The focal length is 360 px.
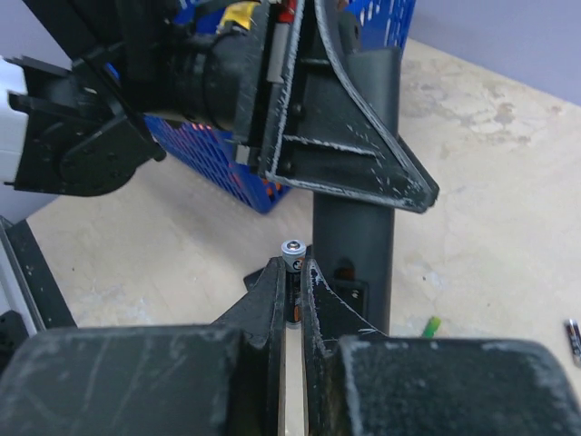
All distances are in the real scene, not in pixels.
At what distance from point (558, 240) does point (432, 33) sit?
1.369 ft

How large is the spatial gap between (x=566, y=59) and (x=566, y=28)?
40 millimetres

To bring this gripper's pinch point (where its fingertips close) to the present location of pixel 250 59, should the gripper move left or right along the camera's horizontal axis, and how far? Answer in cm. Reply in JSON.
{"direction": "left", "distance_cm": 2.2}

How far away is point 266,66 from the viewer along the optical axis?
0.180 meters

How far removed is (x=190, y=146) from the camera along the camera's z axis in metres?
0.462

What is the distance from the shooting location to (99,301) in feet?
1.463

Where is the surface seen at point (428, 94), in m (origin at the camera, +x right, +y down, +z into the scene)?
(0.207, -0.205, 0.563)

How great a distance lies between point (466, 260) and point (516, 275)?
0.175 ft

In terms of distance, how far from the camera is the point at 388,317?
0.669ft

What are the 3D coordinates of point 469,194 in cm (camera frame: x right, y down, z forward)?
(21.8, -3.6, 45.0)

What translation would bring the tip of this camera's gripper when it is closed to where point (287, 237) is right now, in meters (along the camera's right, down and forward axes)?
(-0.012, 0.000, 0.307)

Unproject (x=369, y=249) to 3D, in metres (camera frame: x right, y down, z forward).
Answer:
(0.038, 0.014, 0.191)

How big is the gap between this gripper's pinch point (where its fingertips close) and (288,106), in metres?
0.081

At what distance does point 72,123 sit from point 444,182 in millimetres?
416

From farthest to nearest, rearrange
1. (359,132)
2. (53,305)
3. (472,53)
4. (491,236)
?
1. (472,53)
2. (53,305)
3. (491,236)
4. (359,132)

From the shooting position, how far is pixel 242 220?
481 millimetres

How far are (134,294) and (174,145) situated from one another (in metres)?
0.215

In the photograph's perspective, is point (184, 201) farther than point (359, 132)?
Yes

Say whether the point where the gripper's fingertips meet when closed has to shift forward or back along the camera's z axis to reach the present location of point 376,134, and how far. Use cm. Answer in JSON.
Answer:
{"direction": "forward", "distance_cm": 2.6}

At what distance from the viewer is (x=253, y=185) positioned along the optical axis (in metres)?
0.421

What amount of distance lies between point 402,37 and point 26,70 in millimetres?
465

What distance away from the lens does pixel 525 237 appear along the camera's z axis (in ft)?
1.336

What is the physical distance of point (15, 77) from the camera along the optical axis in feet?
0.634

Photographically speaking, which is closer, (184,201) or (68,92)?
(68,92)

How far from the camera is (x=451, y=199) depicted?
450 millimetres

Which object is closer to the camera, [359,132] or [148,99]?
[359,132]

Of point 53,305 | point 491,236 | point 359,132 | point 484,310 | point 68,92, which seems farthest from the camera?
point 53,305
